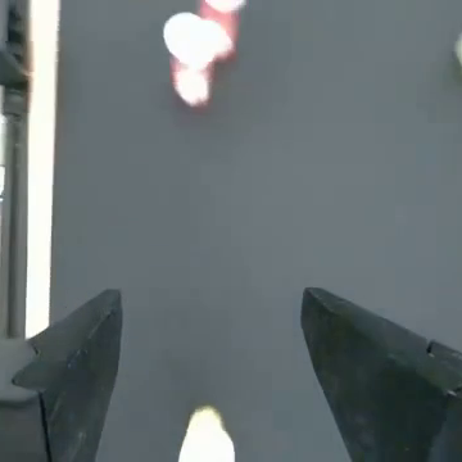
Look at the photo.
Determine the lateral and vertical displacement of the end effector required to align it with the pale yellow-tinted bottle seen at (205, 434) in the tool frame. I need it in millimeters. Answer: Right by 9 mm; down by 134 mm.
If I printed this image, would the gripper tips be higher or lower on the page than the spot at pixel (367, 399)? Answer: Higher.
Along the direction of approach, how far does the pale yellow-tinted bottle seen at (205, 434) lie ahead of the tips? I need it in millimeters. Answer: 83 mm.
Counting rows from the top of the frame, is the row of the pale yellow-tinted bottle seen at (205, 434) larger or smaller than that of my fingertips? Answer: Larger.
